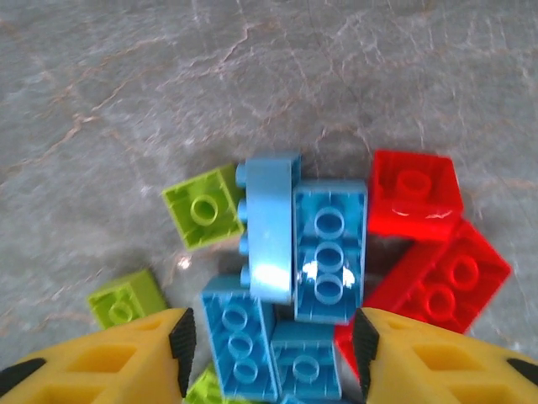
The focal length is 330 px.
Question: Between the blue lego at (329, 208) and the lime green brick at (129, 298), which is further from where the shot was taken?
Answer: The lime green brick

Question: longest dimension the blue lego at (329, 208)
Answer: 66 mm

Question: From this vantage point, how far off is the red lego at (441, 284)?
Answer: 136 mm

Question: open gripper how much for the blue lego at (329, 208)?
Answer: 30 mm

